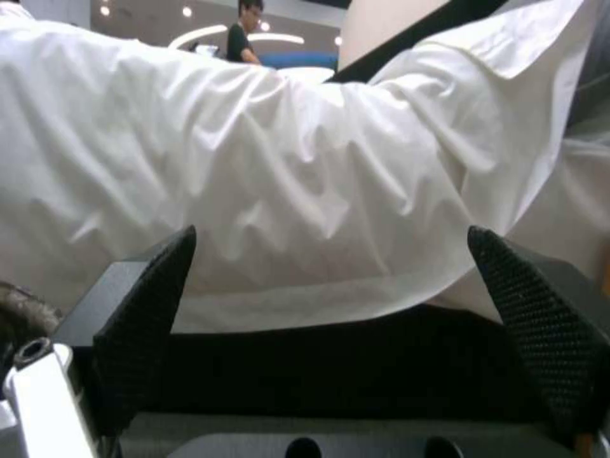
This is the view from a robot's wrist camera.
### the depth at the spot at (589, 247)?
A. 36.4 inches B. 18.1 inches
B. 18.1 inches

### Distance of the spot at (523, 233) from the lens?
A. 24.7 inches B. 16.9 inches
B. 16.9 inches

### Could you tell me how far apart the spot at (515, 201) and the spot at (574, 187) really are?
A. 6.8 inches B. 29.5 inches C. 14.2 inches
A. 6.8 inches

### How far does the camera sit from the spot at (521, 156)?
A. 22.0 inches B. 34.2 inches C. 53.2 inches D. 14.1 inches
D. 14.1 inches

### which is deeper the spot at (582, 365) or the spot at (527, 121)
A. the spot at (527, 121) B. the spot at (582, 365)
A. the spot at (527, 121)

